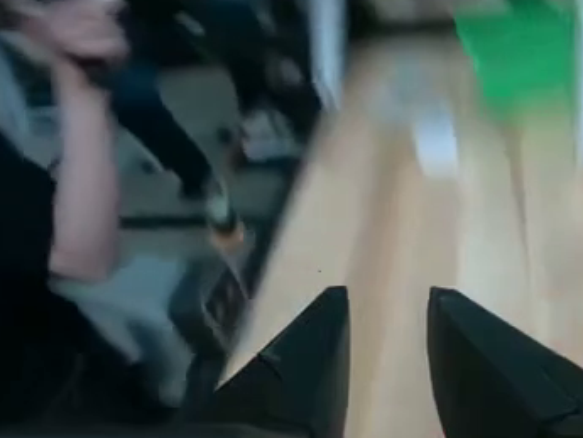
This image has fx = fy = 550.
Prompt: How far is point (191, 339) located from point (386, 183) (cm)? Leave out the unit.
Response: 20.6

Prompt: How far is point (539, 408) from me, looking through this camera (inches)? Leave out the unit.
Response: 2.3

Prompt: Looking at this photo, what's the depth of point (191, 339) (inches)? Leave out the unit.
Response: 13.7

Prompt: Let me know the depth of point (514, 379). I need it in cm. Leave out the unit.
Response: 6.5

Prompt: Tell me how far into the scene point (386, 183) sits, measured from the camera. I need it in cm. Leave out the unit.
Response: 45.7

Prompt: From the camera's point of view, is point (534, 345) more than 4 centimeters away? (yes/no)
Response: yes

